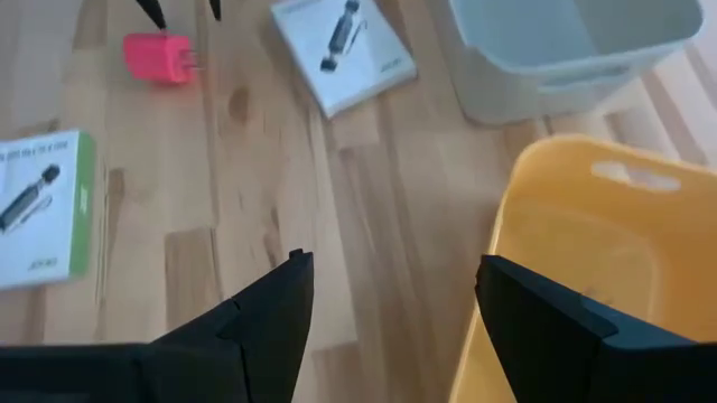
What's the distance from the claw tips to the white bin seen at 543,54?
approx. 0.273 meters

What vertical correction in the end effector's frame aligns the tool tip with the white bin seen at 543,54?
0.065 meters up

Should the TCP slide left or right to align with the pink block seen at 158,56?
left

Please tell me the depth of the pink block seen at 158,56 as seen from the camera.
approx. 0.283 meters

